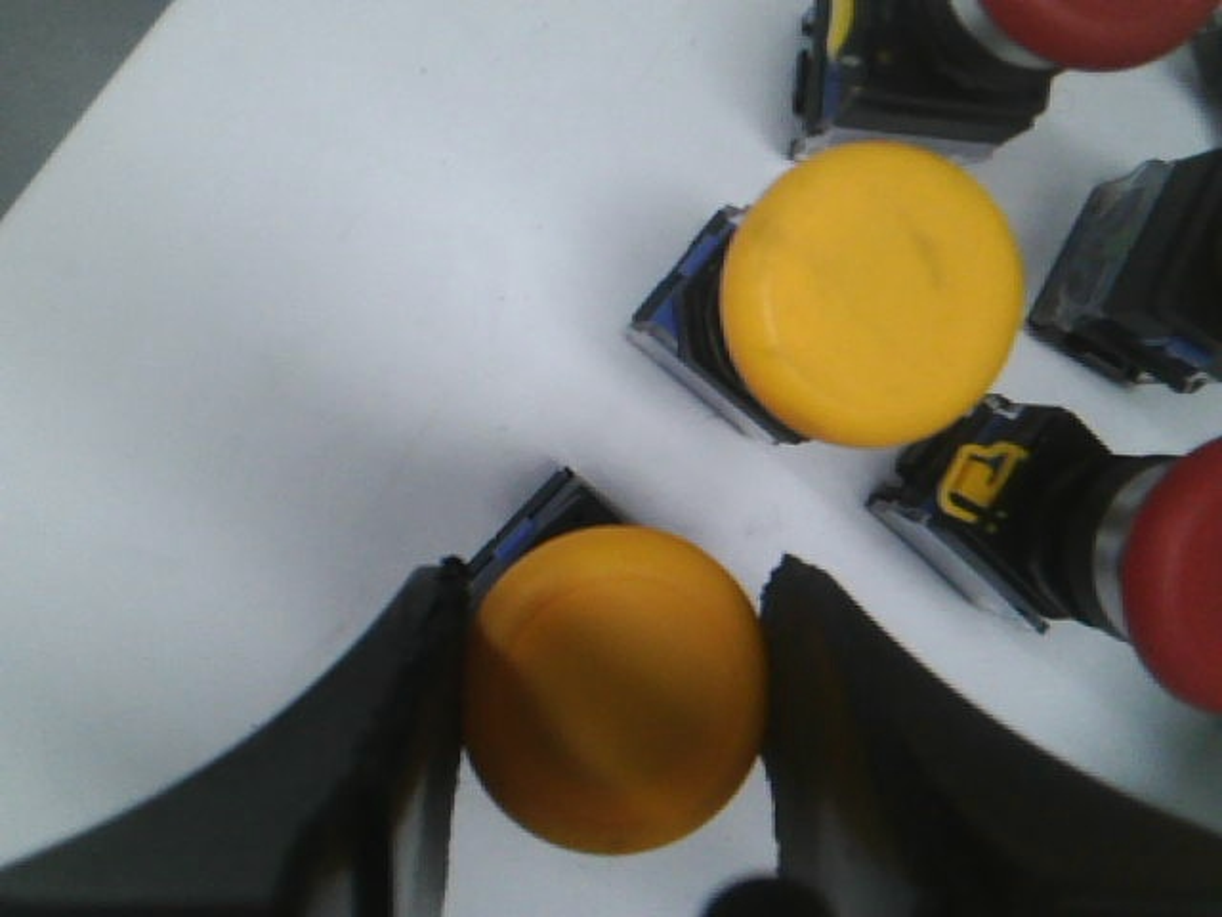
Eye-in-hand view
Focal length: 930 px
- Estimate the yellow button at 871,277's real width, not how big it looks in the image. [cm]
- ~3.8 cm
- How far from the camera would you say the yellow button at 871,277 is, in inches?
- ~4.5 in
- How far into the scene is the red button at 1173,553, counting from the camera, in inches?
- ~4.7 in
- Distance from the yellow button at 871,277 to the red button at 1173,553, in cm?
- ~5.2 cm
